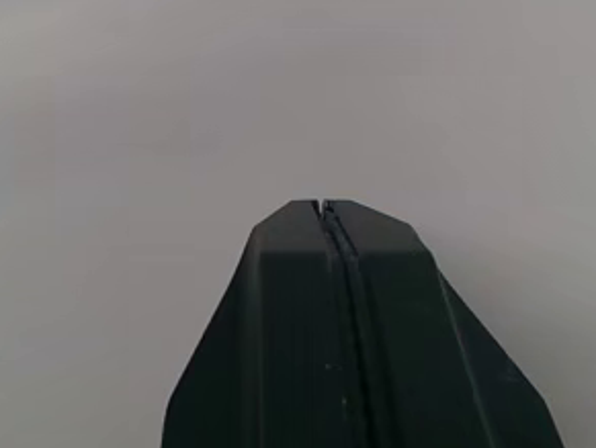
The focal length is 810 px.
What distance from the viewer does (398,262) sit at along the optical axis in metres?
0.074

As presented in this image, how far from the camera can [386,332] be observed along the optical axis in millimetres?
68

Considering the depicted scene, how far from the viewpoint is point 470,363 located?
0.067 metres

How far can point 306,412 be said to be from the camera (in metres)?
0.062

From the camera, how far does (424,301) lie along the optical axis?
0.231 feet

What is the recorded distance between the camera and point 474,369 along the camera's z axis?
67 millimetres
